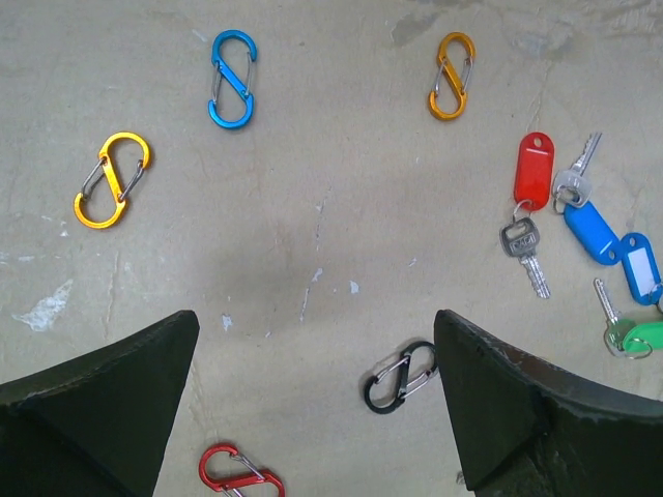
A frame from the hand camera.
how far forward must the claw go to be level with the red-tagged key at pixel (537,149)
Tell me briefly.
About 13 centimeters, forward only.

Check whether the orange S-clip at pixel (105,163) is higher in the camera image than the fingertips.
Yes.

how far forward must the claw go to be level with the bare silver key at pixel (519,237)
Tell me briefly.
About 9 centimeters, forward only.

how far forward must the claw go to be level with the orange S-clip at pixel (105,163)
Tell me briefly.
About 9 centimeters, forward only.

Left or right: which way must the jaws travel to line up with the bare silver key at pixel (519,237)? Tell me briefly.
right

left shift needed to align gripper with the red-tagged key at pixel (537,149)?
no

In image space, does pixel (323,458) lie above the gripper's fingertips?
No.

